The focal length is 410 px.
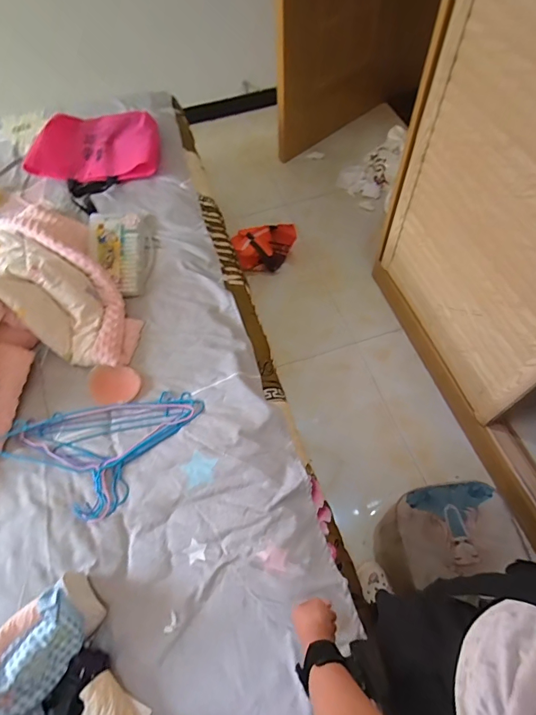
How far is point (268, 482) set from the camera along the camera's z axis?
0.831 meters

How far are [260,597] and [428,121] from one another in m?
1.122

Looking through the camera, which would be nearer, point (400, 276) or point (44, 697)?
point (44, 697)

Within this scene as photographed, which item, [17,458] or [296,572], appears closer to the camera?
[296,572]

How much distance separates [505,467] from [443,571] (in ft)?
1.491

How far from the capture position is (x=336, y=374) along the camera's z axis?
143.9cm

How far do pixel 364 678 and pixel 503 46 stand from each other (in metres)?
1.051

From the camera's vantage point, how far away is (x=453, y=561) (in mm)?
890

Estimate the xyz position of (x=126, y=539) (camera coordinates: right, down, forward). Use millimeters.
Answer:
(-276, 356, 802)

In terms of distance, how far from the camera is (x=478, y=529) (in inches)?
36.45

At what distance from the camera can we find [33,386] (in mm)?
940

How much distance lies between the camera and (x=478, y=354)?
1.125 meters

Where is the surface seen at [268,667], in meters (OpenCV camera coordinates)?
(0.001, 0.500, 0.663)

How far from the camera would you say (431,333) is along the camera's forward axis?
1.326 metres

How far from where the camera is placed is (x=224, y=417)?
88.8 cm

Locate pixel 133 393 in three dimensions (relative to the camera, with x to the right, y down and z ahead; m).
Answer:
(-0.303, 0.082, 0.925)

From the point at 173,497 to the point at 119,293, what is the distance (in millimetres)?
505

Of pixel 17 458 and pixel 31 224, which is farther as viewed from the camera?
pixel 31 224

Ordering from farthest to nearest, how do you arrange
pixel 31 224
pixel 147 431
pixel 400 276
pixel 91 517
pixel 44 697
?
pixel 400 276 → pixel 31 224 → pixel 147 431 → pixel 91 517 → pixel 44 697

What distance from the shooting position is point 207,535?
30.63 inches

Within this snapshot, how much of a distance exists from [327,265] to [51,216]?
97.1cm

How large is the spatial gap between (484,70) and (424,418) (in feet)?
3.025

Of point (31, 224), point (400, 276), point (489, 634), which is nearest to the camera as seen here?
point (489, 634)
